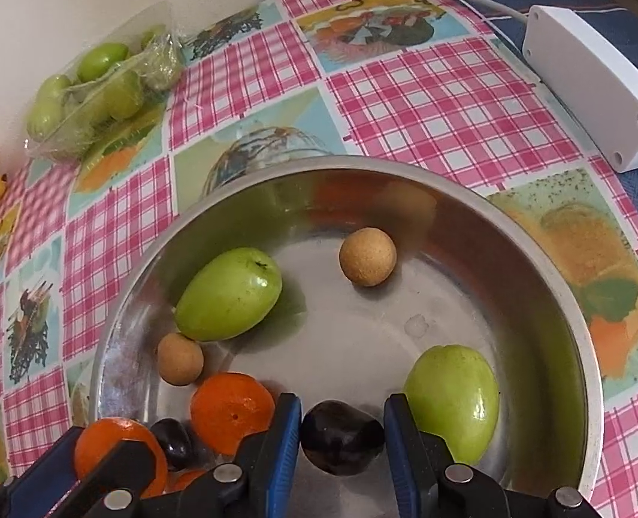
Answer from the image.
Query: Depth to pixel x=411, y=516, please.
Result: about 6.3 cm
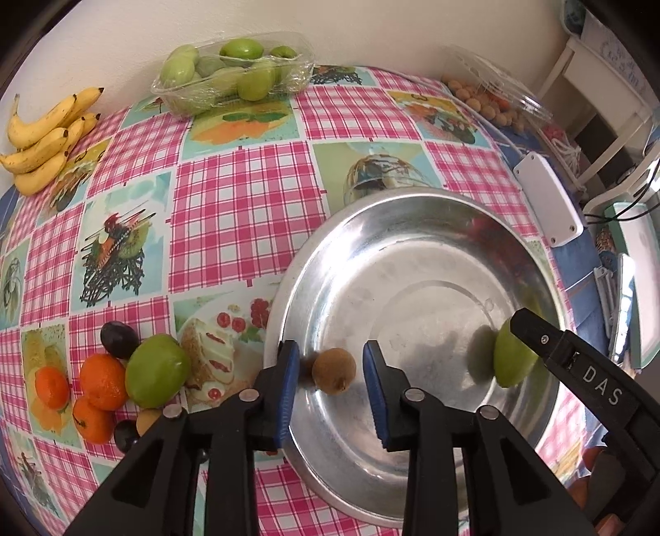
Query: Depth to pixel x=154, y=323, please.
Result: about 14.6 cm
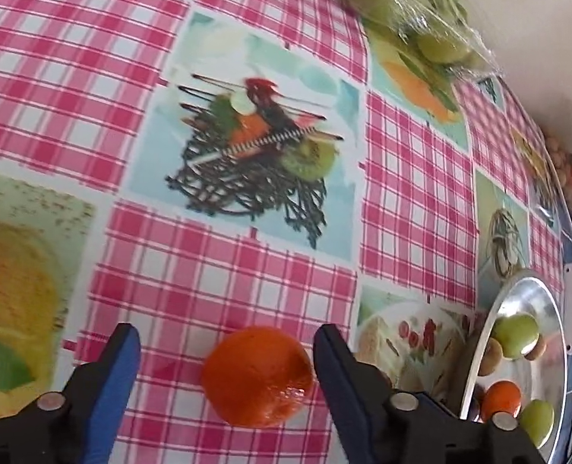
Query: Depth to pixel x=290, y=447, please.
Result: about 14.8 cm
